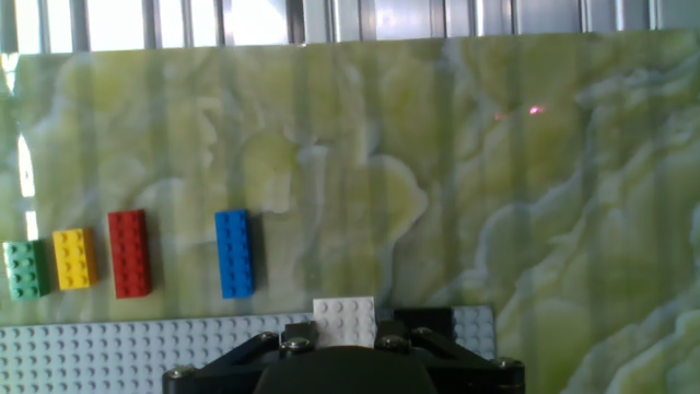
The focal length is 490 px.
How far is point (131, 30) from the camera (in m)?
0.276
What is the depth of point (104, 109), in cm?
27.6
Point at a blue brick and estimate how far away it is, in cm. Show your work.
Pixel: (232, 220)
Edge pixels: (230, 212), (238, 297)
Apparent span = √((238 - 230)² + (297 - 212)²) = 85 px
True span ≈ 4.6 cm
Distance = focal length · true span / apparent span = 490 · 4.6 / 85 = 26.5 cm
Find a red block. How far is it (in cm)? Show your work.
Pixel: (129, 262)
Edge pixels: (125, 211), (134, 297)
Apparent span = √((134 - 125)² + (297 - 211)²) = 86 px
True span ≈ 4.6 cm
Distance = focal length · true span / apparent span = 490 · 4.6 / 86 = 26.2 cm
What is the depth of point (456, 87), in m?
0.278
